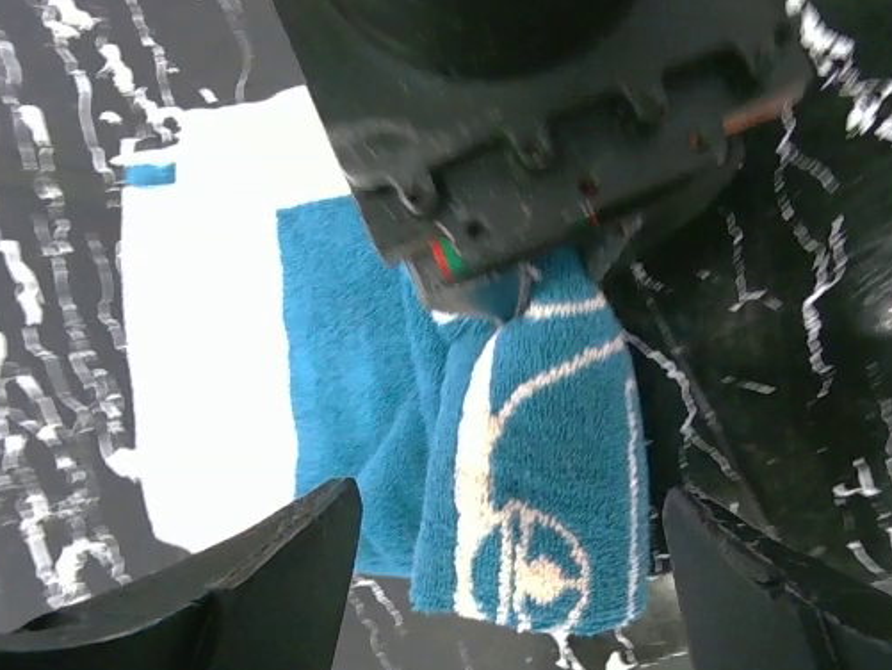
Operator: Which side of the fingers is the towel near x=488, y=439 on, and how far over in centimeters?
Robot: 0.7cm left
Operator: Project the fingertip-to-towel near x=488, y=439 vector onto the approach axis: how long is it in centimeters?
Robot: 3.6cm
